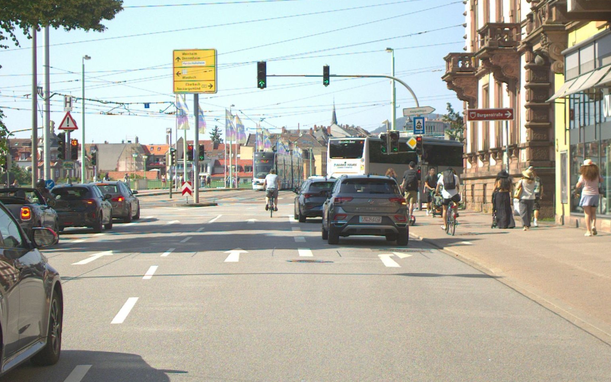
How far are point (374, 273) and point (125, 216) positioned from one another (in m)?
22.5

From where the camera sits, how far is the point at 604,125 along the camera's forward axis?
33791 millimetres

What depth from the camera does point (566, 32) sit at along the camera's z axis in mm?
37300

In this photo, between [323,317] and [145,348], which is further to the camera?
[323,317]

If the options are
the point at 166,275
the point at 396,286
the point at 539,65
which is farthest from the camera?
the point at 539,65

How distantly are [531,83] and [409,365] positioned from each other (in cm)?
3508

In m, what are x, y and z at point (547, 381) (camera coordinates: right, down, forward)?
(1.83, 1.43, 10.38)

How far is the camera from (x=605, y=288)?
17.9 m

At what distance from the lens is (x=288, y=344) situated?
12.1m

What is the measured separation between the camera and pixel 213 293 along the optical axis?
17.1 meters

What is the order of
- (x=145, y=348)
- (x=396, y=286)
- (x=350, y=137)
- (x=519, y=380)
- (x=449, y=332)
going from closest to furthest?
(x=519, y=380)
(x=145, y=348)
(x=449, y=332)
(x=396, y=286)
(x=350, y=137)

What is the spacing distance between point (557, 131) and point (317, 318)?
3014 cm

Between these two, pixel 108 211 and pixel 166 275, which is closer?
pixel 166 275

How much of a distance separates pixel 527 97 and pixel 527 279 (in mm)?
27136

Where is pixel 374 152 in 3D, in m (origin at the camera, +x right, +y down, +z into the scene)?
(3.28, -1.83, 64.94)

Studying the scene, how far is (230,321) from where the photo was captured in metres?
14.1

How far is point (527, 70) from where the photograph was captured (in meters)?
45.2

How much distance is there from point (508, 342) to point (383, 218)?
16.9 m

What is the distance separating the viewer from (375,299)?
16595 mm

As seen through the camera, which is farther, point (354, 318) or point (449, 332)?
point (354, 318)

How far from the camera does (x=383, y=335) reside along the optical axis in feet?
42.4

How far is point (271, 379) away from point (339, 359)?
1.33 meters

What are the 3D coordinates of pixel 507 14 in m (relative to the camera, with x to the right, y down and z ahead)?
(7.43, -6.47, 50.65)
